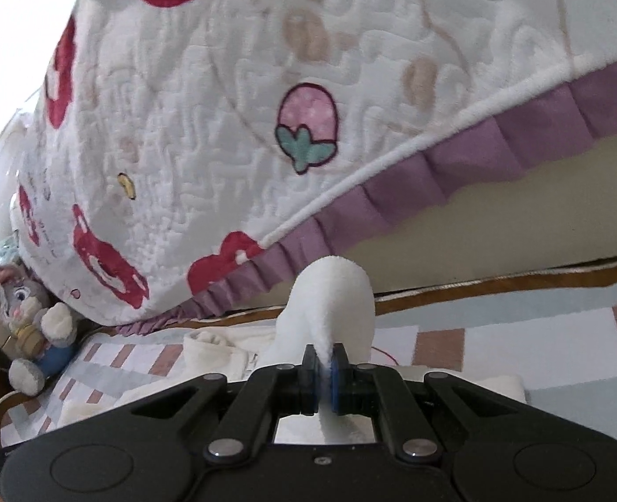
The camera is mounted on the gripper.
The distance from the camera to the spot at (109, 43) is 27.5 centimetres.
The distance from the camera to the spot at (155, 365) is 48.6 centimetres.
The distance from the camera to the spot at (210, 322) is 50.0 centimetres.
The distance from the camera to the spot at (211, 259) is 41.2 centimetres.
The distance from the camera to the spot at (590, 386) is 14.8 centimetres.
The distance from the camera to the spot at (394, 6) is 17.0 centimetres.
